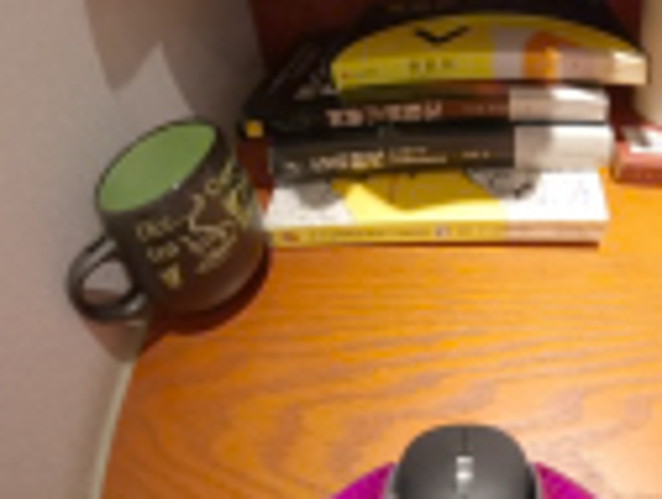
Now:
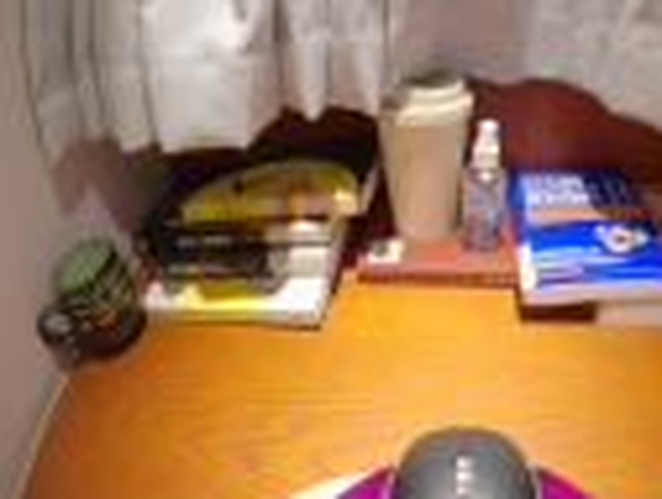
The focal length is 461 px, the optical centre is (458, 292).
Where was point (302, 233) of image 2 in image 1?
[570, 104]
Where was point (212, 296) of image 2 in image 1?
[410, 201]
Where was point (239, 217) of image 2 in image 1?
[447, 78]
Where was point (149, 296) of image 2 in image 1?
[273, 212]
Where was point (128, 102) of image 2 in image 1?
out of view
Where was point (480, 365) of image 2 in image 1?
out of view
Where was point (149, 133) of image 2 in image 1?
out of view
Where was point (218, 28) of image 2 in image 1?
out of view
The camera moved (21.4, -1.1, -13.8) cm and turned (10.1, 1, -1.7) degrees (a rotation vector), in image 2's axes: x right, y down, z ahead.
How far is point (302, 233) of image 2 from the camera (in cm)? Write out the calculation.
Same point in image 1: (570, 104)
Lens distortion: too large to triangulate
Depth ~ 41.6 cm
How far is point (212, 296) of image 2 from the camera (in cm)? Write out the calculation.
Same point in image 1: (410, 201)
Lens distortion: too large to triangulate
Depth ~ 41.8 cm
